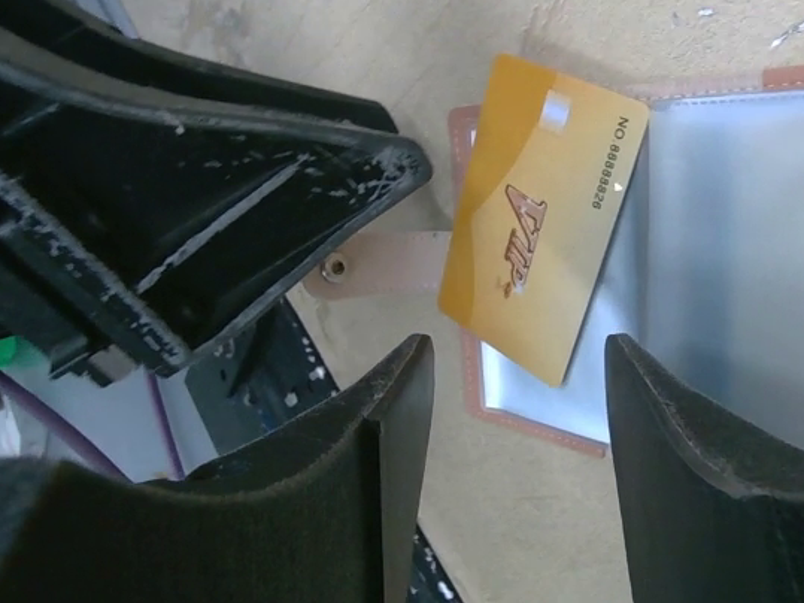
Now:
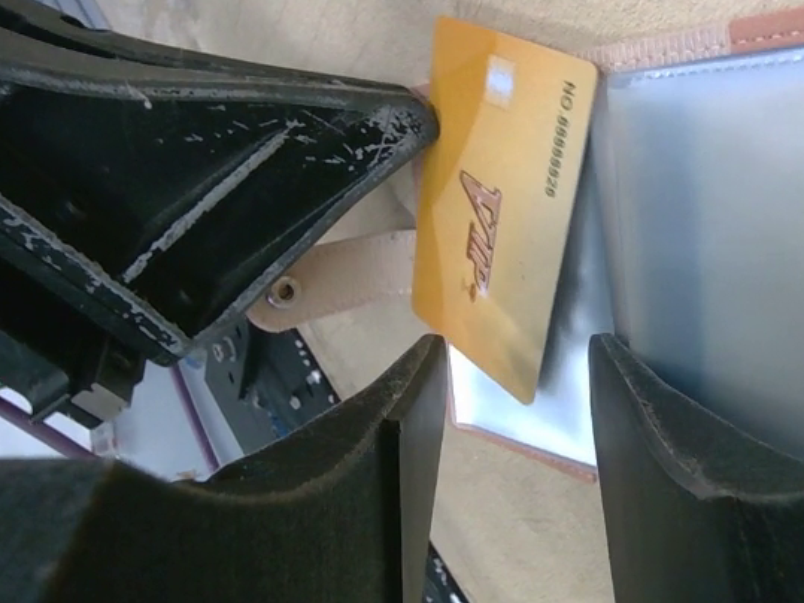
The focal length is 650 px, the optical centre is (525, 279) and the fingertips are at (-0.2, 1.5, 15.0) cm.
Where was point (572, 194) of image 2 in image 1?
[616, 208]
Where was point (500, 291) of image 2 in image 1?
[536, 289]
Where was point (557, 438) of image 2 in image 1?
[576, 417]
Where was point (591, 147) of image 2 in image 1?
[637, 168]
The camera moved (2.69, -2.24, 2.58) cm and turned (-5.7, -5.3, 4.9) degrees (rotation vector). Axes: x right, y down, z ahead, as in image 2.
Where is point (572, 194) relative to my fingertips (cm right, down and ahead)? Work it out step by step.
Same point in image 1: (616, 208)
Lens distortion: small
With the camera's turn undone = (616, 208) rotated by (5.7, 5.3, -4.9) degrees = (671, 129)
Parallax in x = 671 - 572 = 99 px
Pixels from centre = 671 - 525 = 146 px
Depth = (focal length * move right - pixels from centre * move ahead) / parallax = (650 * 2.69 - 146 * 2.58) / 99 = (1748.5 - 376.68) / 99 = 1371.82 / 99 = 13.9 cm
Right of the camera = (x - centre x) * depth / focal length = (572 - 525) * 13.9 / 650 = 1.0 cm
Down from the camera = (y - centre y) * depth / focal length = (194 - 279) * 13.9 / 650 = -1.8 cm
From the fingertips = (right, down, depth) - fingertips = (1.0, -1.8, 13.9) - (-0.2, 1.5, 15.0) = (1.2, -3.3, -1.1) cm
Between the fingers? no
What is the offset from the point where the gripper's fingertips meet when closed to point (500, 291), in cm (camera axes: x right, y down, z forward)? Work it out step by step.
Same point in image 1: (536, 289)
Lens distortion: small
With the camera's turn undone = (536, 289) rotated by (5.7, 5.3, -4.9) degrees = (595, 221)
Parallax in x = 595 - 500 = 95 px
Pixels from centre = 595 - 525 = 70 px
Depth = (focal length * move right - pixels from centre * move ahead) / parallax = (650 * 2.69 - 70 * 2.58) / 95 = (1748.5 - 180.6) / 95 = 1567.9 / 95 = 16.5 cm
Right of the camera = (x - centre x) * depth / focal length = (500 - 525) * 16.5 / 650 = -0.6 cm
Down from the camera = (y - centre y) * depth / focal length = (291 - 279) * 16.5 / 650 = 0.3 cm
From the fingertips = (right, down, depth) - fingertips = (-0.6, 0.3, 16.5) - (-0.2, 1.5, 15.0) = (-0.4, -1.2, 1.5) cm
Between the fingers? no
